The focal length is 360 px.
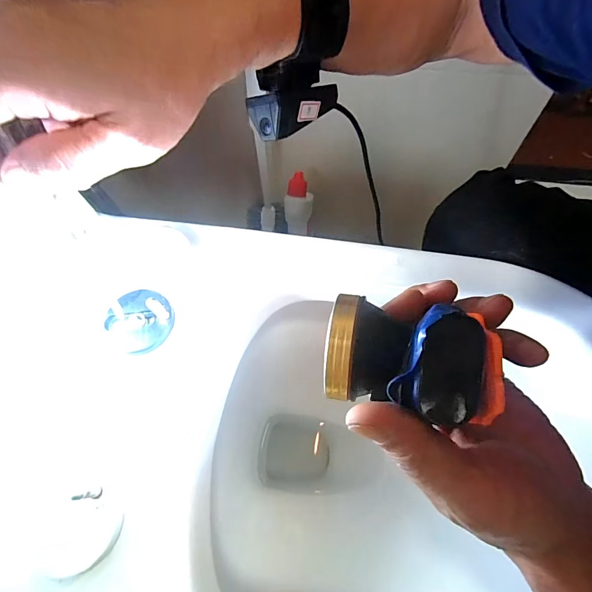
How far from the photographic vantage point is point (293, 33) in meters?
0.215

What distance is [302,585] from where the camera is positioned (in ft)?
1.047

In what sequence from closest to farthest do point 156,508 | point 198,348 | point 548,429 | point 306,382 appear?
point 548,429 → point 156,508 → point 198,348 → point 306,382

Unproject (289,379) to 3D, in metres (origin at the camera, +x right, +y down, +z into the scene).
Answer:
(-0.007, 0.102, 0.433)

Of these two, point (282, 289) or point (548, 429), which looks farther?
point (282, 289)

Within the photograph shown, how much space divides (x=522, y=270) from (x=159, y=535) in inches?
14.21

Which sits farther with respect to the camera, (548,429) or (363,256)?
(363,256)

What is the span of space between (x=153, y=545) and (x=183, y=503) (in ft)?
0.099

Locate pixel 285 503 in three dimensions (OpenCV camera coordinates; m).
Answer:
(-0.012, 0.228, 0.384)

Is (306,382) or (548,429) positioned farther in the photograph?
(306,382)

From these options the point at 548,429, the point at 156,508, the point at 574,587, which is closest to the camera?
the point at 574,587

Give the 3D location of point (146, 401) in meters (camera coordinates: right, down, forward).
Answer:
(-0.122, 0.087, 0.293)

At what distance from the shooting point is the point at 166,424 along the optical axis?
290mm

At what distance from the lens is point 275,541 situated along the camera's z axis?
35.1 centimetres

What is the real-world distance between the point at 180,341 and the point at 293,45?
23.6cm

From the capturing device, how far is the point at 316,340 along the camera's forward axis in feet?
1.398

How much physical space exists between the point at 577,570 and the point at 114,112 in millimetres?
294

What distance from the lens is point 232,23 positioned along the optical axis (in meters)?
0.193

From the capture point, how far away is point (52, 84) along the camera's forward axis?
155 millimetres

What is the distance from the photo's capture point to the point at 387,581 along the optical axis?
0.327 metres

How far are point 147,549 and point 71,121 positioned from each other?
0.871ft

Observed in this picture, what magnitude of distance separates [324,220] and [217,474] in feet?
1.466

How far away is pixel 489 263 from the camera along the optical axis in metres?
0.324
